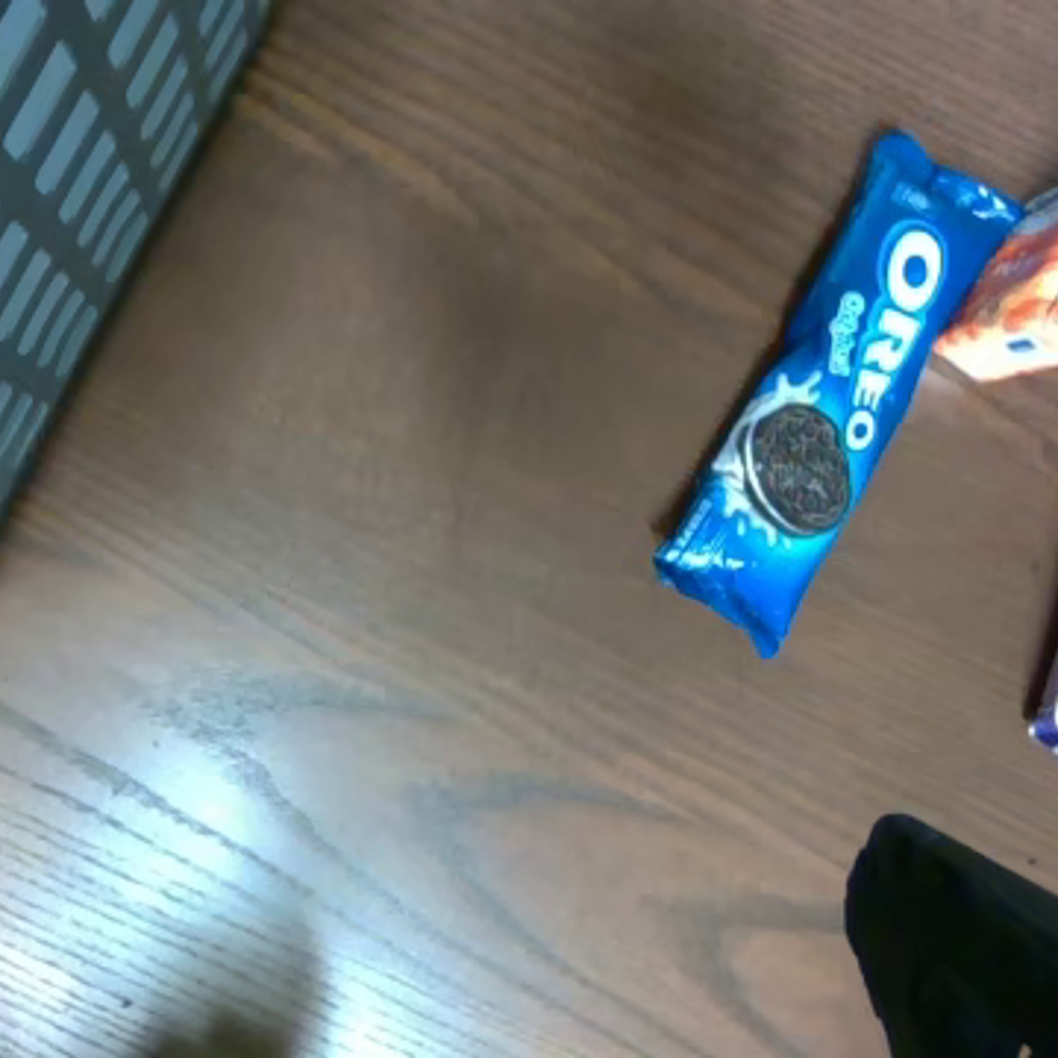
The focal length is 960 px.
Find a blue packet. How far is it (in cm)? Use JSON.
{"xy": [930, 221], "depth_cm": 35.1}
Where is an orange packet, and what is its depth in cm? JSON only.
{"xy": [1053, 280], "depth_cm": 32.3}
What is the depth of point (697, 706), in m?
0.368
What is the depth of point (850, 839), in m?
0.366
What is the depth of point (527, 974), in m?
0.364
